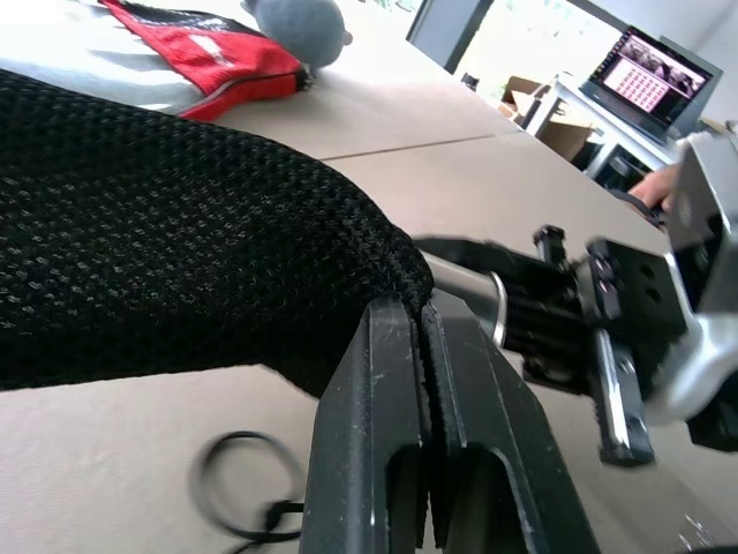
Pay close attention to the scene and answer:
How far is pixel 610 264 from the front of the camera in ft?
0.533

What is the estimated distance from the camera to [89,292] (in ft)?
0.282

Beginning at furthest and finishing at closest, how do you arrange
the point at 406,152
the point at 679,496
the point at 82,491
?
the point at 406,152, the point at 679,496, the point at 82,491

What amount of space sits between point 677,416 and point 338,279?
0.445ft

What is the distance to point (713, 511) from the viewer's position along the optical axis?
0.777 ft

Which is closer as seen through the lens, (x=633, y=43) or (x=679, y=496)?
(x=679, y=496)

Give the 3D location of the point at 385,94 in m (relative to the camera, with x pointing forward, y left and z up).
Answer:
(0.458, -0.017, 0.185)

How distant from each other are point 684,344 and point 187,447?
17.1 centimetres

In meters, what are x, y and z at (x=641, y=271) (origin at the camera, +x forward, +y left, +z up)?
(0.162, -0.097, 0.002)

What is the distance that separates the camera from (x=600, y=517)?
20.2cm

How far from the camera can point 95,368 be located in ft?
0.281

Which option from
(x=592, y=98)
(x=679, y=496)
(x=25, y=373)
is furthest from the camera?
(x=592, y=98)

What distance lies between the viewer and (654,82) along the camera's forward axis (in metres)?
0.965

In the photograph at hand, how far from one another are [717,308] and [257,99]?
30.5cm

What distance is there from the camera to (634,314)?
14.9 centimetres

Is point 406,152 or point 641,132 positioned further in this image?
point 641,132

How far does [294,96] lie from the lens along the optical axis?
0.364 metres

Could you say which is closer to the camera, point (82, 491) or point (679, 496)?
point (82, 491)

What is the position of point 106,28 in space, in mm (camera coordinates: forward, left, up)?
(283, 164, 156)

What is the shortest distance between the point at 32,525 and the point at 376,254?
12.2 centimetres

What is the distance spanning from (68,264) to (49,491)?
0.086 m

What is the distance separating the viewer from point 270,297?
0.309ft

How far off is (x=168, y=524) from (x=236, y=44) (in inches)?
12.14
